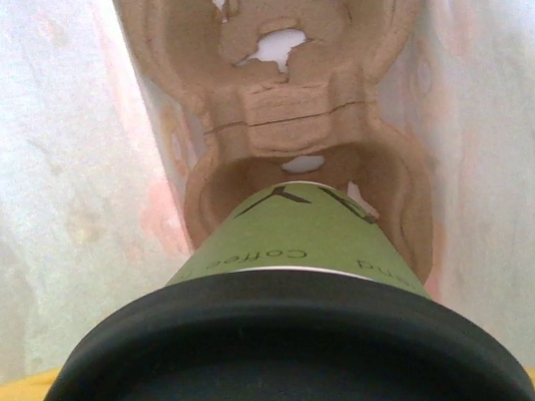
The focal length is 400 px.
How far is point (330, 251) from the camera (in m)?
0.075
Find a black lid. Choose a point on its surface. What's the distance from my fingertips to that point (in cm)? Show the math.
Where the fingertips would meet: pixel (284, 378), depth ≈ 9.3 cm
Black lid: pixel (258, 368), depth ≈ 5.3 cm
Ahead = object depth - fingertip depth = 5.3 - 9.3 = -4.0 cm
Right of the fingertips ≈ -0.4 cm
Down from the fingertips ≈ -1.7 cm
Total distance = √(ahead² + right² + down²) = √((-4.0)² + (-0.4)² + (-1.7)²) = 4.4 cm
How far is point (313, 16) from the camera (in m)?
0.160
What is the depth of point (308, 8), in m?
0.158
